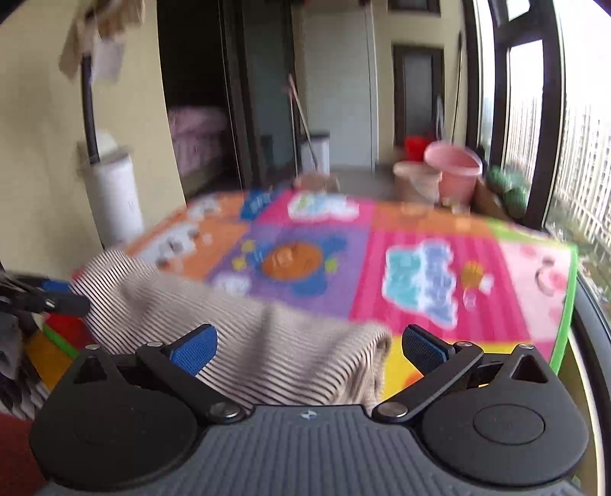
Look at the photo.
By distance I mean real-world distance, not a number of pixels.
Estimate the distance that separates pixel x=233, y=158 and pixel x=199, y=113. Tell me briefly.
Around 1.8 ft.
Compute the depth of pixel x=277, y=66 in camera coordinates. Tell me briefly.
Estimated at 6.5 ft.
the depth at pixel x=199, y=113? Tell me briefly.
5.8 ft.
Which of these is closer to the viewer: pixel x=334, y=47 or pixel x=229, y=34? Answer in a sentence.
It's pixel x=229, y=34.
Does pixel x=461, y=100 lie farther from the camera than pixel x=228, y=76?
yes
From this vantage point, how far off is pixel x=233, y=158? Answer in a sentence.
It's about 7.3 ft away.
